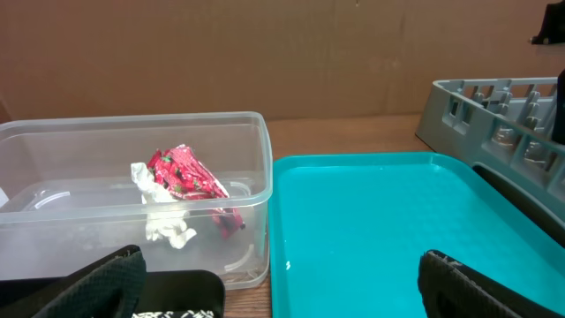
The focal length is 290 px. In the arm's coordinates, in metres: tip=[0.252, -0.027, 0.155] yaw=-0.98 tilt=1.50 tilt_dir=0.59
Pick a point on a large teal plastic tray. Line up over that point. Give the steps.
Large teal plastic tray: at (367, 208)
Spot straight below the gripper: below the image
Error right in the image ≈ 0.111 m
Error up in the image ≈ 0.218 m
Image right, in the arm's axes = (cos(yaw), sin(yaw)) = (cos(-0.98), sin(-0.98)) = (0.557, -0.830)
Image up, in the arm's axes = (-sin(yaw), cos(yaw)) = (0.830, 0.557)
Move = error right × image right + error up × image up = 0.111 × (0.557, -0.830) + 0.218 × (0.830, 0.557) = (0.243, 0.029) m
Goal = tip + move = (0.252, -0.027) + (0.243, 0.029) = (0.495, 0.002) m
Distance to move = √(0.243² + 0.029²) = 0.245 m
Lined up to begin with (within 0.02 m)? 0.245 ≥ 0.02, so no
